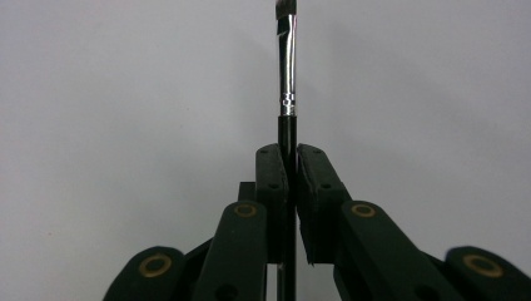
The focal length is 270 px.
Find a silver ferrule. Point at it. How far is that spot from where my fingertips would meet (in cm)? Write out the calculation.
Where the fingertips would meet: at (286, 166), depth ≈ 11.2 cm
Silver ferrule: at (286, 21), depth ≈ 8.8 cm
Forward = object depth − fingertip depth = 8.8 − 11.2 = -2.4 cm
Right of the fingertips ≈ -0.2 cm
Down from the fingertips ≈ -4.8 cm
Distance = √(forward² + right² + down²) = √((-2.4)² + (-0.2)² + (-4.8)²) = 5.4 cm
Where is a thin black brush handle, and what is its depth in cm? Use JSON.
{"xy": [286, 280], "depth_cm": 8.7}
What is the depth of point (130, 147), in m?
0.14
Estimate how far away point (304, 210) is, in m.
0.08
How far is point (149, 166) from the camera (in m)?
0.14
